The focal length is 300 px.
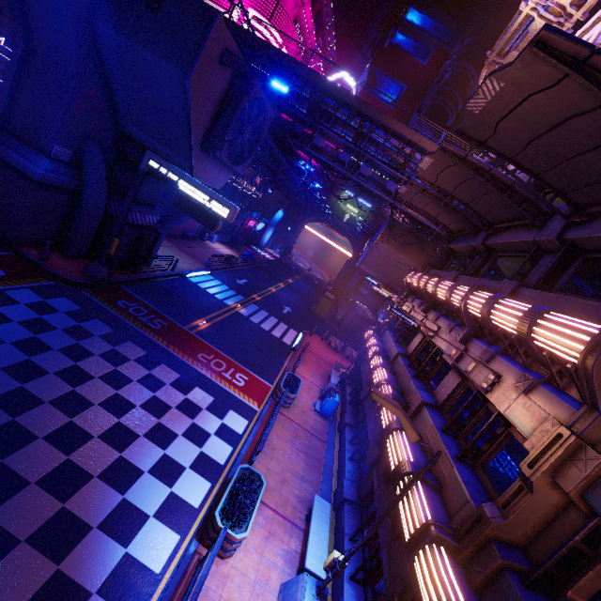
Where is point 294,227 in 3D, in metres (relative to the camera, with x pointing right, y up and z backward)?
(-1.30, 15.53, -64.12)

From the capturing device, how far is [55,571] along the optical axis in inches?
239

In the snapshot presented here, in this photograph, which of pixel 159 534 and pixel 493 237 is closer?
pixel 159 534

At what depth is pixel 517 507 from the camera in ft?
16.5

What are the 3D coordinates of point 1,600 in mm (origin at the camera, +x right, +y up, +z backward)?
(-5377, -5394, -5402)

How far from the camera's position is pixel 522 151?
7.69m

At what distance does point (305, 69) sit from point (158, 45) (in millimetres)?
16552

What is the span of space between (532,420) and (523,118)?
251 inches

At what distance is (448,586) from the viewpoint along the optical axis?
479cm

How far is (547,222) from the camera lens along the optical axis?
31.4 ft

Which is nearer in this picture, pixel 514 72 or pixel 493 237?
pixel 514 72

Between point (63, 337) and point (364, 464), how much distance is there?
43.4ft

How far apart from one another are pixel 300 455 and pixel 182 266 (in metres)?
18.5

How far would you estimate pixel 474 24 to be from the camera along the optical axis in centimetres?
5609

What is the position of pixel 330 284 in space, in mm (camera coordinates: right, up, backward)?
(6122, 3401, -62188)

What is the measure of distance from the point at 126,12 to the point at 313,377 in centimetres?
2040

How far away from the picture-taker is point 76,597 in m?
5.93

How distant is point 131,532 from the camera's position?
7348mm

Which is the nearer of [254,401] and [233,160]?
[254,401]

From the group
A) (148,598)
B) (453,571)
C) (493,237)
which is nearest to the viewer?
(453,571)

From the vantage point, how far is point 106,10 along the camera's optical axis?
1238 centimetres

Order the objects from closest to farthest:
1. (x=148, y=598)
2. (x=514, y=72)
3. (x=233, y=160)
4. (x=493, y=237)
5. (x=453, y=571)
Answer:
(x=453, y=571) < (x=514, y=72) < (x=148, y=598) < (x=493, y=237) < (x=233, y=160)

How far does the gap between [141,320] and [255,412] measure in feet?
24.6
